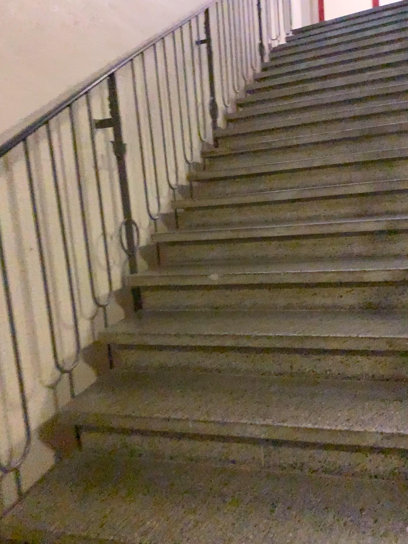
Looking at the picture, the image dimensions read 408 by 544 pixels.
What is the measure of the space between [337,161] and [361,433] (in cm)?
175

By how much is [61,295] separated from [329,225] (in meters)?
1.21

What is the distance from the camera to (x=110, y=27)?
2.23 meters

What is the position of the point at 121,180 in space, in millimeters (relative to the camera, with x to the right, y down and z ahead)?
(-415, -433, 2293)

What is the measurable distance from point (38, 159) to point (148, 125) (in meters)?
1.00

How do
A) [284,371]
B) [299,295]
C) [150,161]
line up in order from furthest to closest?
1. [150,161]
2. [299,295]
3. [284,371]

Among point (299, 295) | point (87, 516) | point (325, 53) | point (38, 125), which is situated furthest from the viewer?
point (325, 53)

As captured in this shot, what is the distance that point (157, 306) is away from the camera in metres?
2.00

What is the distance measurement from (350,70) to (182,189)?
2.07 m

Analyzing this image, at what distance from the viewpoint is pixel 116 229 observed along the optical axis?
7.38 feet

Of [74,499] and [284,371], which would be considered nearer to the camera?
[74,499]

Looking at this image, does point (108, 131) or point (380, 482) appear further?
point (108, 131)

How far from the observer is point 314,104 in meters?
3.42

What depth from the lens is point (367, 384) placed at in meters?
1.45

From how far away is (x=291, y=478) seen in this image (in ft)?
4.16

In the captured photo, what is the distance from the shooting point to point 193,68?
10.5 feet

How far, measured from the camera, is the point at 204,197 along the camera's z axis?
2.68 metres

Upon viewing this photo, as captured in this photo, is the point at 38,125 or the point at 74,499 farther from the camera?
the point at 38,125

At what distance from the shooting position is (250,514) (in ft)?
3.73

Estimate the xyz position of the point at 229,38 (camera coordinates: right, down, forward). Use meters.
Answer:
(0.23, -1.99, 3.96)

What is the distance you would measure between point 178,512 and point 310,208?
154cm

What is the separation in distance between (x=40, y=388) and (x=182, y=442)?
1.94 ft

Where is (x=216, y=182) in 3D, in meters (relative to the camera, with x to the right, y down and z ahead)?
(0.09, -0.52, 2.83)
